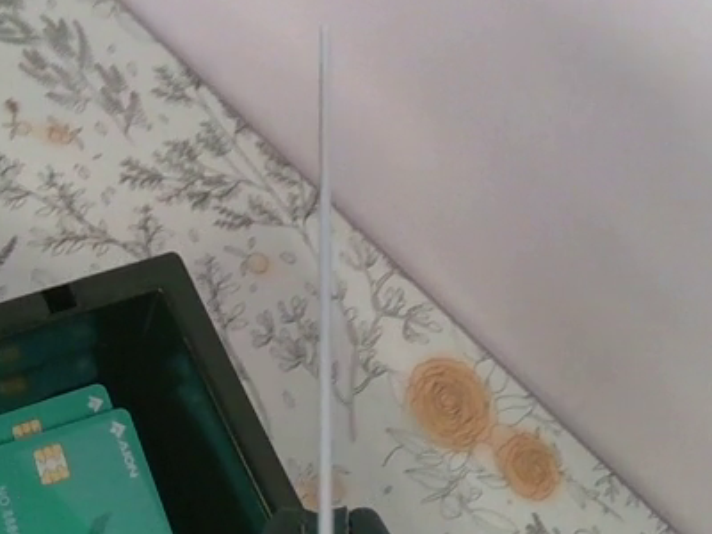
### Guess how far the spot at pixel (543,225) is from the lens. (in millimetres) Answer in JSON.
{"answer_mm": 277}

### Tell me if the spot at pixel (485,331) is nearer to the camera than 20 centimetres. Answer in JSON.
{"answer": false}

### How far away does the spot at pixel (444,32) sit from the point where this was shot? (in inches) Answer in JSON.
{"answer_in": 10.1}

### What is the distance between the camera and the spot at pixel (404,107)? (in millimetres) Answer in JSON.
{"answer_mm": 285}

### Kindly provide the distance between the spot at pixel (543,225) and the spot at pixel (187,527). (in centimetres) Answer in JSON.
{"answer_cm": 15.9}

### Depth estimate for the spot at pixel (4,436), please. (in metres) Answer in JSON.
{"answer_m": 0.220}

